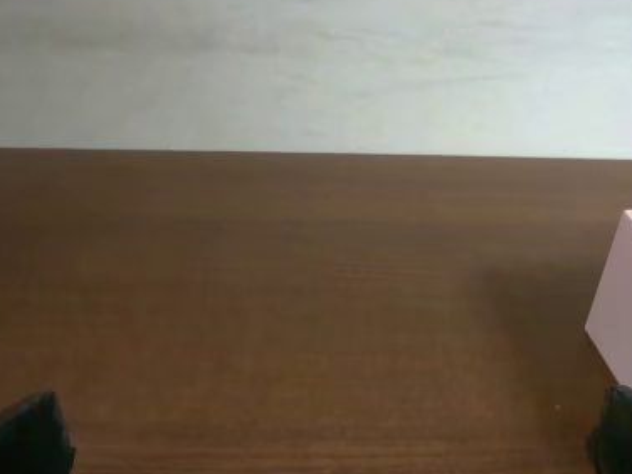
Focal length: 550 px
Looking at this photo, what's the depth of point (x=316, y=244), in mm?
about 462 mm
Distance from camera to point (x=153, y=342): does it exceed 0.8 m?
no
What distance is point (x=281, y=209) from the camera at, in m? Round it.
about 0.52 m
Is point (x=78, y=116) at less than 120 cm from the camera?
yes
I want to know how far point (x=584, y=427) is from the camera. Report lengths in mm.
about 301 mm
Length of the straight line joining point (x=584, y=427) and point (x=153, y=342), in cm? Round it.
about 27 cm
